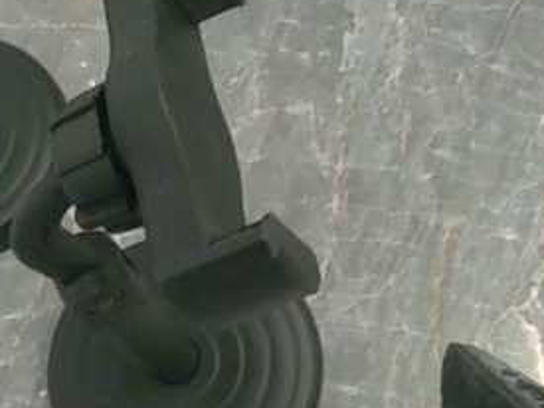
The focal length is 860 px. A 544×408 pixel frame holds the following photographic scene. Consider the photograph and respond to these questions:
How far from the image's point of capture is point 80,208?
159 mm

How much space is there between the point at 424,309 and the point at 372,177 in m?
0.062

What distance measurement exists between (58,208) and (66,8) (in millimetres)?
265

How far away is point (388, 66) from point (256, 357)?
0.146m

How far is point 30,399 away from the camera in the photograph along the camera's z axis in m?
0.350

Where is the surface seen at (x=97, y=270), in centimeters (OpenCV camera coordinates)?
(-4.3, 1.6, 20.7)

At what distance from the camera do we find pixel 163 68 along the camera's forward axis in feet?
0.512

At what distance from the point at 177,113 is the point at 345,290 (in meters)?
0.215

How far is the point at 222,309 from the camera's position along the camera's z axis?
0.147 metres

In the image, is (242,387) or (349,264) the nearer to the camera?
(242,387)

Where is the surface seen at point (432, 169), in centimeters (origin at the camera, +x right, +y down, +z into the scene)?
(6.8, -1.4, 37.3)

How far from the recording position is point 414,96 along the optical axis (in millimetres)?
386

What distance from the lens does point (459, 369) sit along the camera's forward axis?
140mm

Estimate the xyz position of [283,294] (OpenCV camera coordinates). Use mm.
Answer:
(2, 15, 146)

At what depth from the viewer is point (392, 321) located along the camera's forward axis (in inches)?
13.80

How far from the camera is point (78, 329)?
346mm

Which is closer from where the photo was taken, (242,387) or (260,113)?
(242,387)

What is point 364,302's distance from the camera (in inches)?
13.96

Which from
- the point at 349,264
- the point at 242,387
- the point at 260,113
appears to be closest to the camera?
the point at 242,387

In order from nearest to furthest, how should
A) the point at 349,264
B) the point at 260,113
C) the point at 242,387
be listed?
the point at 242,387 < the point at 349,264 < the point at 260,113

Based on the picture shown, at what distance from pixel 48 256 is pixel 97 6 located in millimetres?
253

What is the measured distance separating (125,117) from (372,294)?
0.722ft
